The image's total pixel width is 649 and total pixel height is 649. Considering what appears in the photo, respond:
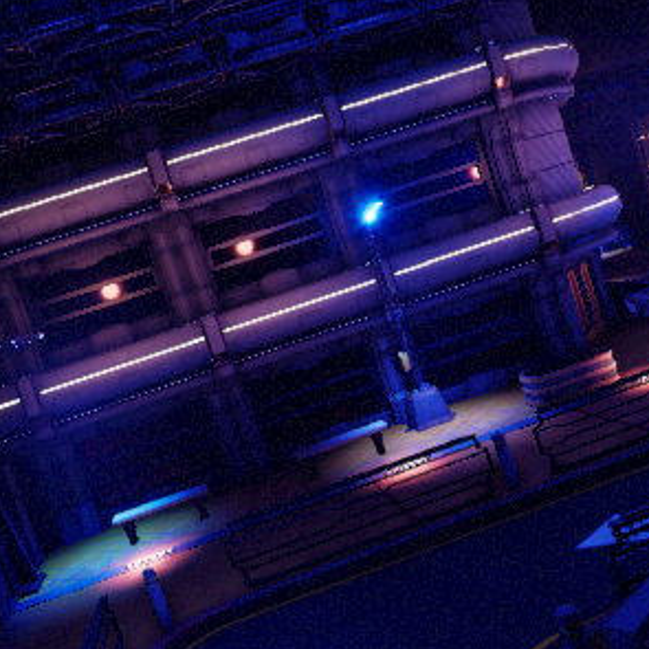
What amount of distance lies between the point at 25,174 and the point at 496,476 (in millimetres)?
14490

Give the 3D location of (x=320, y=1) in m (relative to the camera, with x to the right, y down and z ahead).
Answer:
(-0.16, -7.66, 16.81)

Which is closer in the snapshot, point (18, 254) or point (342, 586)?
point (342, 586)

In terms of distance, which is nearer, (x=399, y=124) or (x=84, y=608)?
(x=84, y=608)

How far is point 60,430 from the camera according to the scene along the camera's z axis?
1838 centimetres

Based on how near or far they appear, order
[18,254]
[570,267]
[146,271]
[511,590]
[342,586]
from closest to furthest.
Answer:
[511,590] < [342,586] < [18,254] < [146,271] < [570,267]

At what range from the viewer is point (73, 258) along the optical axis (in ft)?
62.7

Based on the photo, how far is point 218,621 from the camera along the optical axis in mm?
11962

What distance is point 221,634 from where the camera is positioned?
11483 mm

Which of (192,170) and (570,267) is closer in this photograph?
(192,170)

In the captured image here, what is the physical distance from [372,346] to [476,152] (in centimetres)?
654

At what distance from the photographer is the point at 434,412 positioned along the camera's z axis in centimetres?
1925

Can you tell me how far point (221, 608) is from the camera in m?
12.0

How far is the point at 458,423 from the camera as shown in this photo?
61.7 feet

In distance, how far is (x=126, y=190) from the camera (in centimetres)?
1826

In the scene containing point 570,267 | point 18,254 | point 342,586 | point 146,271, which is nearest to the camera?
point 342,586

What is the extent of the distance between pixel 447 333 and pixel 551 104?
7.73 meters

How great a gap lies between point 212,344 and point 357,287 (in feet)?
14.0

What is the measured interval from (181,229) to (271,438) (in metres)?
6.50

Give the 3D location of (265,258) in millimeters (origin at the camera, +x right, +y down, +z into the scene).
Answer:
(-1766, -1897, 20205)

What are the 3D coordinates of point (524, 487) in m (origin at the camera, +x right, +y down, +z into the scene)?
(3.66, 3.02, 13.28)

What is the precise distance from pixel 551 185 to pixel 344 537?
13151 mm

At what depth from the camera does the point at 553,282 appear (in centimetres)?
2124
